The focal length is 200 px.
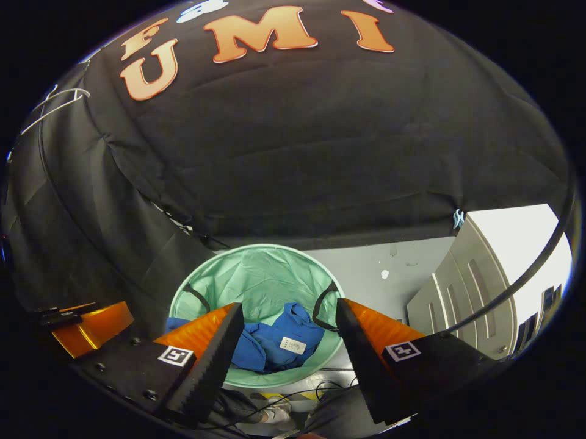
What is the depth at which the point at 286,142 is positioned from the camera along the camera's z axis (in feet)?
2.229

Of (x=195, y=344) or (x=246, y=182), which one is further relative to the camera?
(x=246, y=182)

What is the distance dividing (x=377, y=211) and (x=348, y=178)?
29.5cm

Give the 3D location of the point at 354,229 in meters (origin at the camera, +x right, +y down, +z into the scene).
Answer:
(0.352, 0.064, 1.078)

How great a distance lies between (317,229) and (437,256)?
0.855 meters

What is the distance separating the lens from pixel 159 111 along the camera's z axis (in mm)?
508

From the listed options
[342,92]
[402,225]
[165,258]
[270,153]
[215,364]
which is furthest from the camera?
[402,225]

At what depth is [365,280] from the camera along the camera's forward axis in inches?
42.40

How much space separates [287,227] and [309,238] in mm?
166

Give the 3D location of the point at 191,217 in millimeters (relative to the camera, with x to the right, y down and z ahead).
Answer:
(-545, -16, 950)

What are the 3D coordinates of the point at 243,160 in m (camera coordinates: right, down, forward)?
(-0.196, -0.271, 0.730)

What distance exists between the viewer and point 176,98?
480 mm

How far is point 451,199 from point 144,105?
163.8 cm

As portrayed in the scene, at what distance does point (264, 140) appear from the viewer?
66.7 cm

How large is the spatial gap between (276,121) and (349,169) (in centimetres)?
37.0

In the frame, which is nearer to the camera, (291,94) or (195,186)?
(291,94)

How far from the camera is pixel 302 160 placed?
2.428 feet

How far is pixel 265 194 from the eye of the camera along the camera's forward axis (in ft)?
2.868

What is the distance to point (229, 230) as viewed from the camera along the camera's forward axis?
1058mm

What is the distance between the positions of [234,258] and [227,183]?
43.6 centimetres

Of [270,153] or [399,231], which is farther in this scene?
[399,231]

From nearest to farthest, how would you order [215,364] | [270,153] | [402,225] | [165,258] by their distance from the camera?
[215,364]
[270,153]
[165,258]
[402,225]

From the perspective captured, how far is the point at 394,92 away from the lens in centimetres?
48.7
